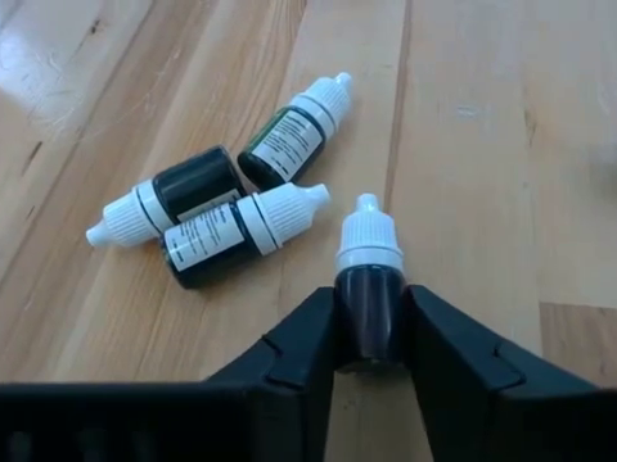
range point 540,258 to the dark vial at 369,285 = 0.05 metres
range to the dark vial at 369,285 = 0.10 metres
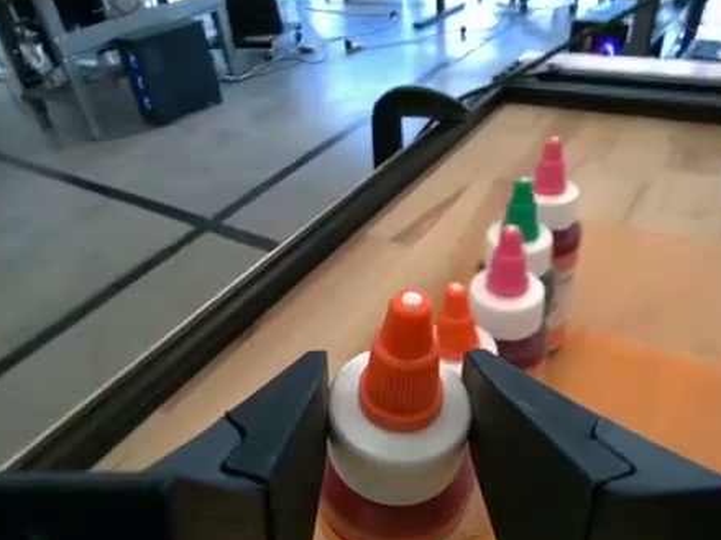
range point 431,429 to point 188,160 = 2.75 metres
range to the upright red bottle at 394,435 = 0.09 metres
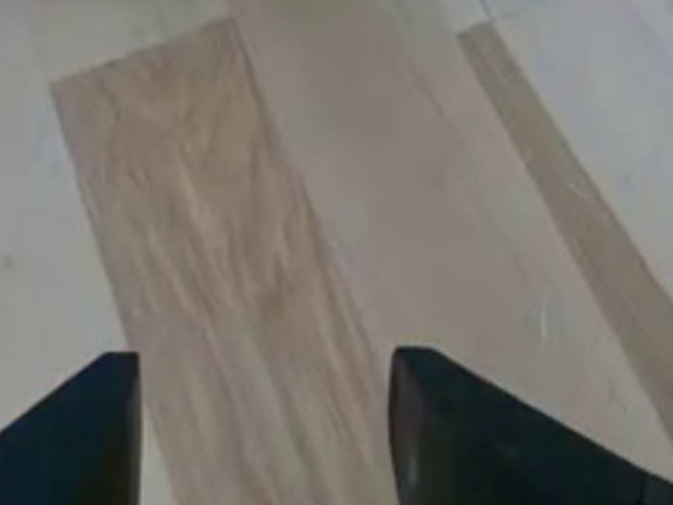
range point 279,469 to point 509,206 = 0.07 metres
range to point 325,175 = 0.22 metres
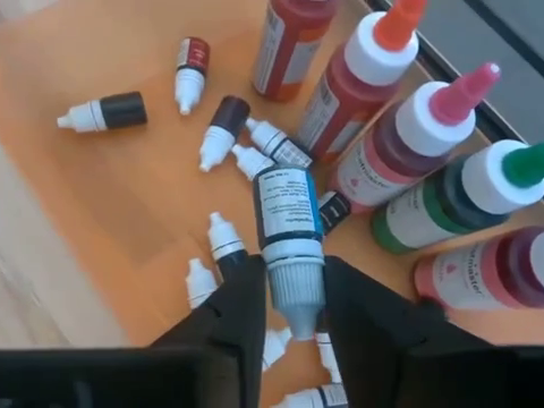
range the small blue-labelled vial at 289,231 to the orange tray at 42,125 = 0.19 metres
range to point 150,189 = 0.21 metres
